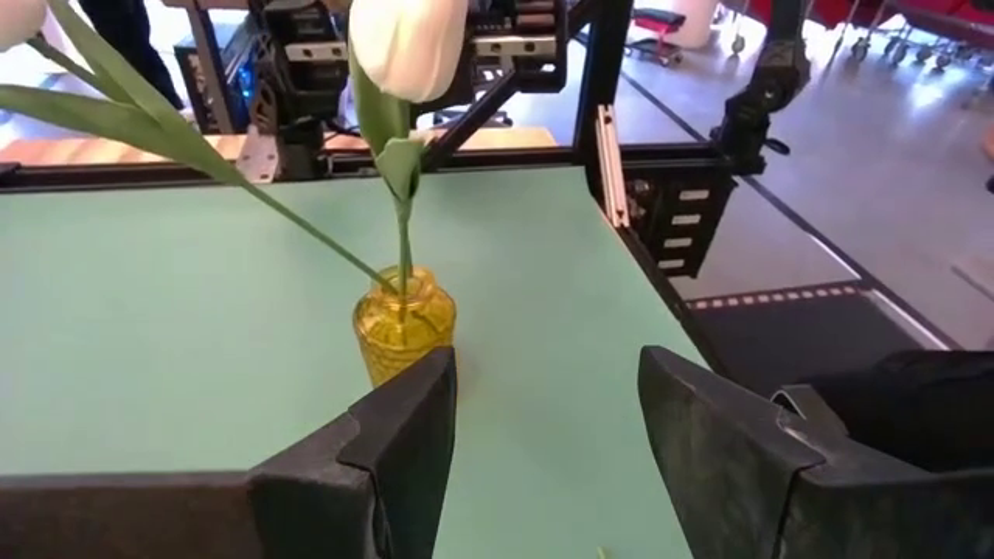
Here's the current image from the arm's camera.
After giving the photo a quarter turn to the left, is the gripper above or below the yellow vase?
above
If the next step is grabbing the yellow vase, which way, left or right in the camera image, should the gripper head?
left
